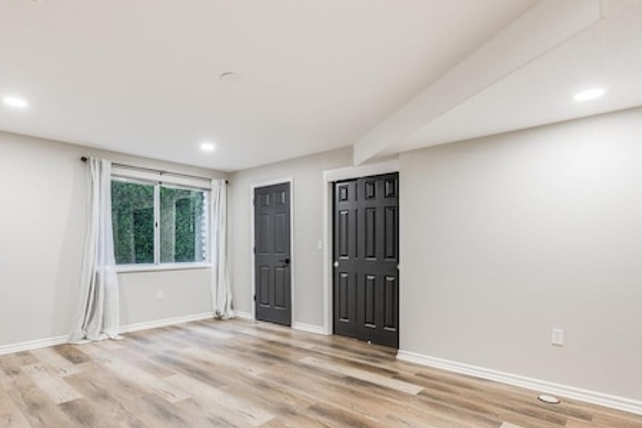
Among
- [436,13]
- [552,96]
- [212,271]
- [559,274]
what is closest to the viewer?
[436,13]

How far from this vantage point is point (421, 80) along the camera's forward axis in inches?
115

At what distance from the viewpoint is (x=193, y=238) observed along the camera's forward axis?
18.9 ft

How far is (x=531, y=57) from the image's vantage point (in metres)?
2.06

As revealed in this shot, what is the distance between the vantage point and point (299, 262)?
513 centimetres

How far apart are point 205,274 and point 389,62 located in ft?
14.0

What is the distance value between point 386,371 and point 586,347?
1515 millimetres

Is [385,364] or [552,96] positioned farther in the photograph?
[385,364]

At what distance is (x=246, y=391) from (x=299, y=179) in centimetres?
305

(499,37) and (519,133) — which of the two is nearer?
(499,37)

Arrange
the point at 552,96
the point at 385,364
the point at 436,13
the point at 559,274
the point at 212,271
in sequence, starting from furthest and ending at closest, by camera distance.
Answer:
the point at 212,271 > the point at 385,364 > the point at 559,274 > the point at 552,96 > the point at 436,13

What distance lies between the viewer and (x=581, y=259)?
303cm

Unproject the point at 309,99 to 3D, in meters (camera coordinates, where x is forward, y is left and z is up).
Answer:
(3.19, 0.12, 0.92)

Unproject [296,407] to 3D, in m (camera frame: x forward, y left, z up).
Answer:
(2.60, 0.19, -1.40)

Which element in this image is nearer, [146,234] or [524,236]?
[524,236]

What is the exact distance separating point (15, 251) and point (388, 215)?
13.5 feet

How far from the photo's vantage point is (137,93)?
292 cm

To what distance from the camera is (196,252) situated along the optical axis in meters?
5.77

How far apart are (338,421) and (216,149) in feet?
11.3

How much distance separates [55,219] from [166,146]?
1529 millimetres

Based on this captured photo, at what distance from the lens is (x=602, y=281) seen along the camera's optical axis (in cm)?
294

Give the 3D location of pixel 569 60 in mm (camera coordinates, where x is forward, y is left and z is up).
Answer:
(2091, -1205, 739)

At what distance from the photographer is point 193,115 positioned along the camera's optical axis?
3436 millimetres
